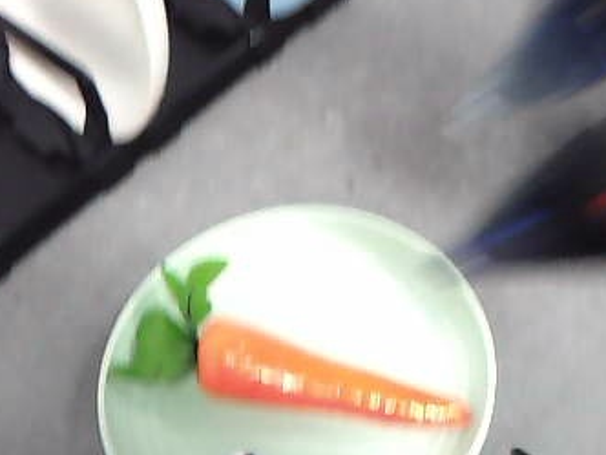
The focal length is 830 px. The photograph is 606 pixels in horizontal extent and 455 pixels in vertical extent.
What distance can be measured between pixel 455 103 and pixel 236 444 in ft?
0.87

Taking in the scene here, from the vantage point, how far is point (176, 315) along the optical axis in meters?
0.46

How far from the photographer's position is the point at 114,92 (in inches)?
19.90

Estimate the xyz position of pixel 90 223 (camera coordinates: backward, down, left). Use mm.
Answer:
(-520, -1, 128)

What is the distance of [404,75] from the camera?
56.4 centimetres

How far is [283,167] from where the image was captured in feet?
1.74

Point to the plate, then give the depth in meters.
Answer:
[387,293], 0.461 meters

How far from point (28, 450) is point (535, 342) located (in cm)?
27.5

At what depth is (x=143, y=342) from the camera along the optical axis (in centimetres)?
44.6

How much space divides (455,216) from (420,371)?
0.358 feet

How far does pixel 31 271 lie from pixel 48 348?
5.4 centimetres

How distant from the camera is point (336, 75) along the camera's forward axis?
57.0 centimetres

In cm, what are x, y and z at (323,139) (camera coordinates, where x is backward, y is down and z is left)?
(-53.9, -5.6, -1.4)

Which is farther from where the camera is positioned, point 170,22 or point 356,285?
point 170,22

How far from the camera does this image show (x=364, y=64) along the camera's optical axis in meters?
0.57

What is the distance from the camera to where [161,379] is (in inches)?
17.48

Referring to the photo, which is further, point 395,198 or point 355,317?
point 395,198

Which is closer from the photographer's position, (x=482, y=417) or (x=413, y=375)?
(x=482, y=417)
